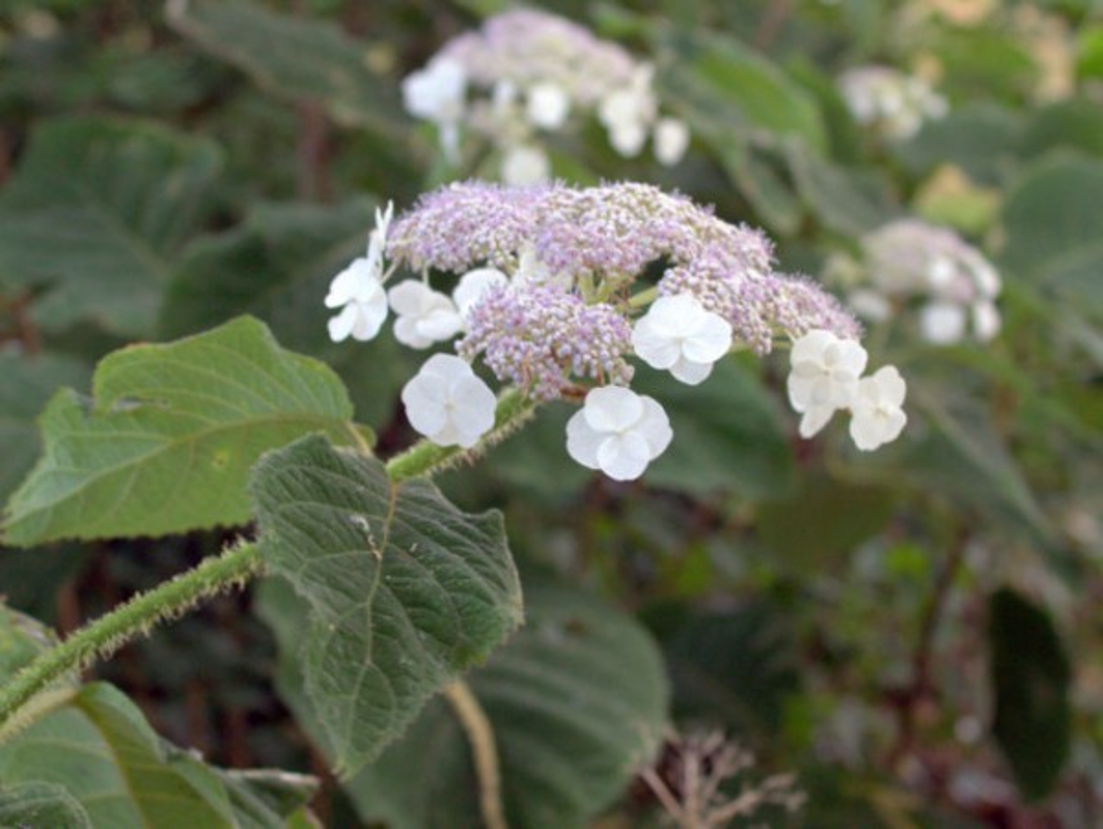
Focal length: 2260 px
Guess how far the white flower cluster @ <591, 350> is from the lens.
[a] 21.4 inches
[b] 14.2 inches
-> a
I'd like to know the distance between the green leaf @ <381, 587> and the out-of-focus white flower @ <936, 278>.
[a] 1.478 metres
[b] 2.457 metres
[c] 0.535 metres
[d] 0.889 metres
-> c
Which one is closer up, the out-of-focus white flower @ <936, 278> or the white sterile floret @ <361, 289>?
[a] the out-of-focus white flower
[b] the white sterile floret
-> b
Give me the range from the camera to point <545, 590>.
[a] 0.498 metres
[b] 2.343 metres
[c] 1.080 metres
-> c
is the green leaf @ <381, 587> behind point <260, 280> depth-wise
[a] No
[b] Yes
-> a
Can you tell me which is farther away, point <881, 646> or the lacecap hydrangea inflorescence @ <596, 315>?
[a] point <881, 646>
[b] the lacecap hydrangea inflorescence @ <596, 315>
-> a
